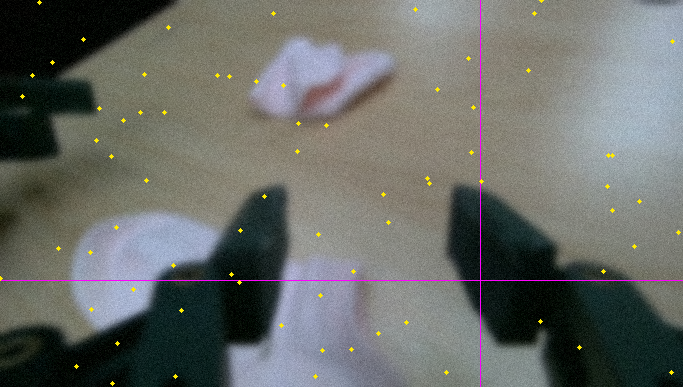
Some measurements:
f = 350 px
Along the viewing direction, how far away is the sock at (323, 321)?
6.2 inches
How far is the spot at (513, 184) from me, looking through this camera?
7.5 inches
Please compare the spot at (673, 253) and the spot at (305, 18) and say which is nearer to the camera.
the spot at (673, 253)
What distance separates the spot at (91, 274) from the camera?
7.9 inches
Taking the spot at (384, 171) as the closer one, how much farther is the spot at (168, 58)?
6.8 inches
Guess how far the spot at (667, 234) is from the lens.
6.2 inches
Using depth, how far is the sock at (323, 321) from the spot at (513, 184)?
4.9 inches
